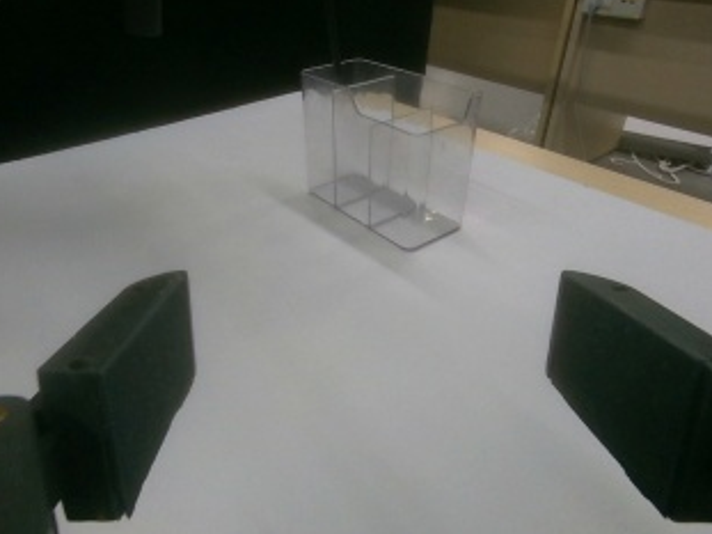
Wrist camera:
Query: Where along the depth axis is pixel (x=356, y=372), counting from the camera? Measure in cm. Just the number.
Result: 26.1
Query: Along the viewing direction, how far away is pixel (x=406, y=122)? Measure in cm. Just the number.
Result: 35.6
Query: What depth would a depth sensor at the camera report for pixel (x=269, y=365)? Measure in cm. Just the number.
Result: 26.3
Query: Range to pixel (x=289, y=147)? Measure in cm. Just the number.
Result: 50.3
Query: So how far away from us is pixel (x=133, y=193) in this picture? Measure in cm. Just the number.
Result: 42.0
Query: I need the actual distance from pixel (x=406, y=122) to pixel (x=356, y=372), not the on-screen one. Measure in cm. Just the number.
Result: 18.8
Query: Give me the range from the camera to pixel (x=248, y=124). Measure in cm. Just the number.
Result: 55.2
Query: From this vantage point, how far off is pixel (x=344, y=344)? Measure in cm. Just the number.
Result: 27.8
